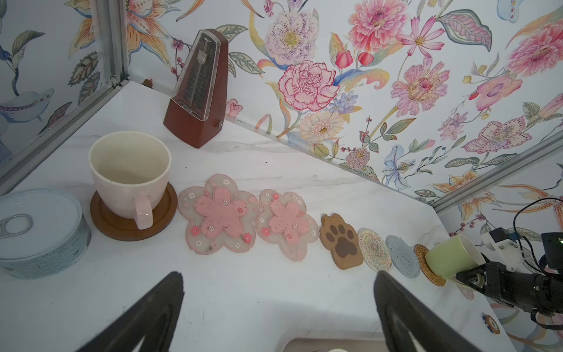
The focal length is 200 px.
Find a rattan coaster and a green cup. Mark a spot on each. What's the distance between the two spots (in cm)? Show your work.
Rattan coaster: at (425, 269), depth: about 54.4 cm
Green cup: at (451, 259), depth: about 49.9 cm
Gap in the image plane: about 5.6 cm
Depth gap = 54.4 - 49.9 = 4.5 cm
Total distance = sqrt(gap in the image plane^2 + depth gap^2) = sqrt(5.6^2 + 4.5^2) = 7.2 cm
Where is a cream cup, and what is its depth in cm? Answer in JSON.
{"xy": [131, 174], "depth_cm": 28.5}
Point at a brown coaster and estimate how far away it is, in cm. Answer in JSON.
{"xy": [122, 228], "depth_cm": 27.6}
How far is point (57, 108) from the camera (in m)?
0.372
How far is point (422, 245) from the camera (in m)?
0.610
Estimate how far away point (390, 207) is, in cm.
66.3
